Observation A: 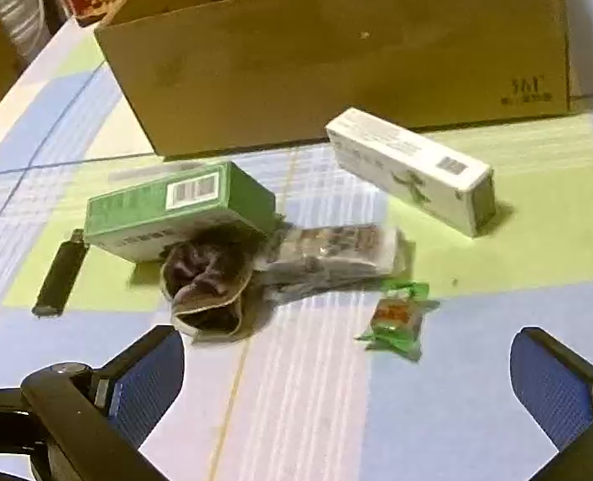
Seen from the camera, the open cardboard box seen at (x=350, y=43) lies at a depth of 39.8 cm.
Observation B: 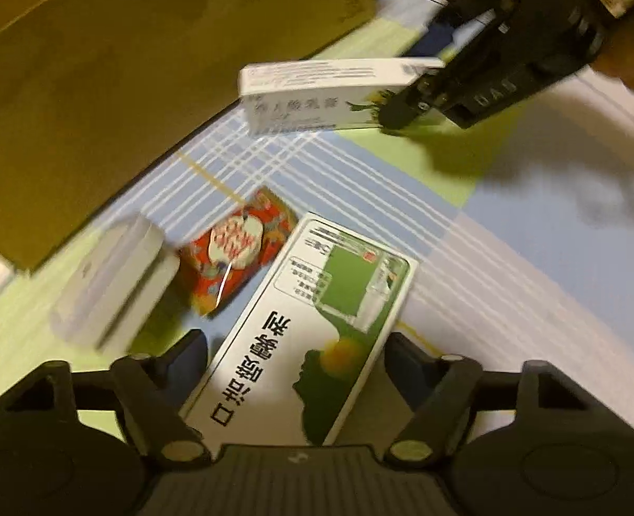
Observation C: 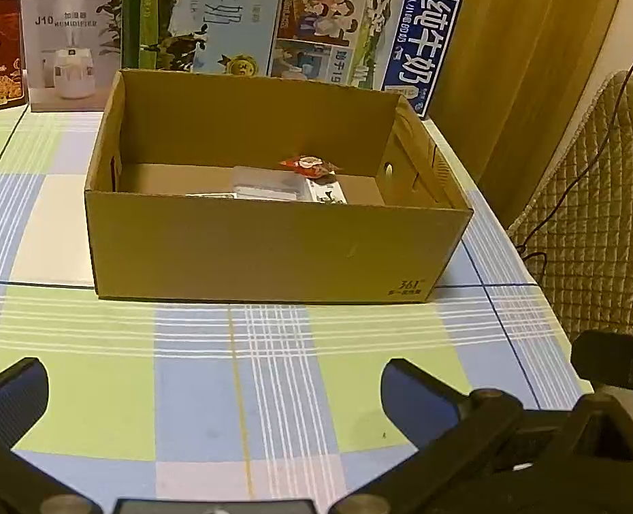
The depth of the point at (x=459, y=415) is 10.1 cm.
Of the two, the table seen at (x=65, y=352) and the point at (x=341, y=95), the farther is the point at (x=341, y=95).
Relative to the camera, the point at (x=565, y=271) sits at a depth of 98.6 cm.
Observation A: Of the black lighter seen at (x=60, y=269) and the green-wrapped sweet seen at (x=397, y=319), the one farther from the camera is the black lighter.
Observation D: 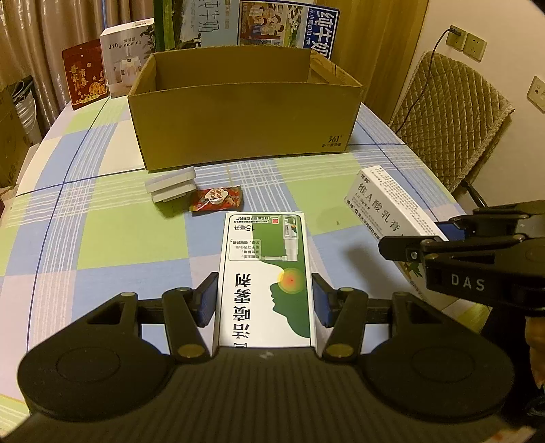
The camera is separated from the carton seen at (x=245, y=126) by 33.4 cm.
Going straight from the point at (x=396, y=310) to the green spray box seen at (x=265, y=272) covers 7.9 cm.
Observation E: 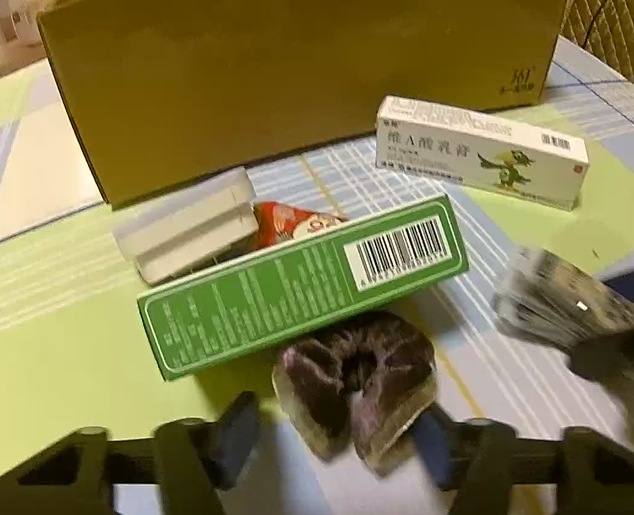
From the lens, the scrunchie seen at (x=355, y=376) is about 14.8 cm away.
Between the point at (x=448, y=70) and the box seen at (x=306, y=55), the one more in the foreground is the box seen at (x=306, y=55).
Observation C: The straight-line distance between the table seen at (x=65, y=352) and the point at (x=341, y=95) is 39.8 cm.
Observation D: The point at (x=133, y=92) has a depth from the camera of 26.5 cm.
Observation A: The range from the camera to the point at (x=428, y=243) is 37.1 cm.
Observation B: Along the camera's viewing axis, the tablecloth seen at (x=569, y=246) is 18.1 cm out.
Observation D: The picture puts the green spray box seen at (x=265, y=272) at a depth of 14.1 cm.
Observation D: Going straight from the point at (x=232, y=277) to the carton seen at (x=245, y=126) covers 25.1 cm.
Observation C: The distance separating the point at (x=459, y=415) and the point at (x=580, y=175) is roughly 101.3 cm.
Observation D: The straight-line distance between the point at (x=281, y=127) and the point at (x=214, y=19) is 36.9 cm.
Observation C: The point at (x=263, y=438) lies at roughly 38.2 cm from the camera.
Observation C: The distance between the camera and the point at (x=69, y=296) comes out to 42.8 cm.
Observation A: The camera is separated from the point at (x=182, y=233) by 37.7 cm.
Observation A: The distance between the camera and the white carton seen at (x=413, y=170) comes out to 36.9 cm.
